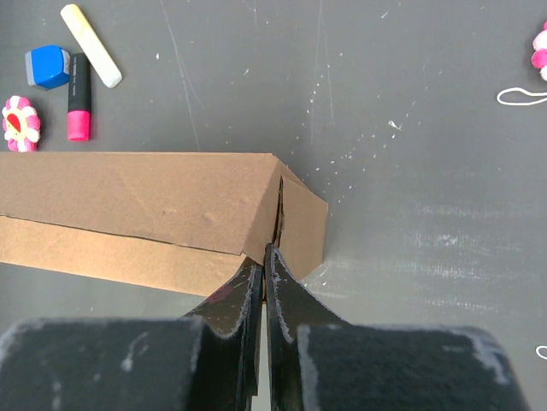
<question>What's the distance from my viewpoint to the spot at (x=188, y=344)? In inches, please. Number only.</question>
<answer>1.3</answer>
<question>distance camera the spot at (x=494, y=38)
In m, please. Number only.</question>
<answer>0.291</answer>
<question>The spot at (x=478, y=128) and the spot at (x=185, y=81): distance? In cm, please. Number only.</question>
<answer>29.9</answer>
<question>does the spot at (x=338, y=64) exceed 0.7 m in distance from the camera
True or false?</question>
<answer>False.</answer>
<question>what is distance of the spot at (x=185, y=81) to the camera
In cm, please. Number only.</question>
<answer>37.2</answer>
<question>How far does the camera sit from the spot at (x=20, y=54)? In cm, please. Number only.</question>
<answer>43.9</answer>
